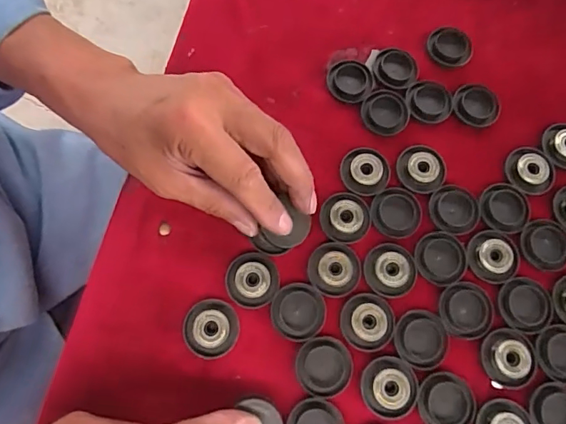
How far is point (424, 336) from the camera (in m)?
0.295
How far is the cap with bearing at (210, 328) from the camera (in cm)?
29.6
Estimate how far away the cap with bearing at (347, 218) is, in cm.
31.8
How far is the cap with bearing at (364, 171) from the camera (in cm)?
32.9
